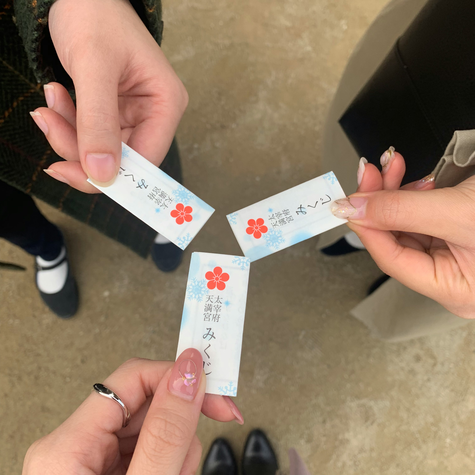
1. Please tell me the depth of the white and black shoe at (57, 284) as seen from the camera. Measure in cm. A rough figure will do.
about 87 cm
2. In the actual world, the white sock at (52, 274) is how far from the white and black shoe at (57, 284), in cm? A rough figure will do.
about 3 cm
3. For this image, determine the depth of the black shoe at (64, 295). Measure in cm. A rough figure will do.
about 88 cm
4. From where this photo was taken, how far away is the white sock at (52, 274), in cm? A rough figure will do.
about 88 cm
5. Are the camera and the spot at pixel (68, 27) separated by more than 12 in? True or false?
true
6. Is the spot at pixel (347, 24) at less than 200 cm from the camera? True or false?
true
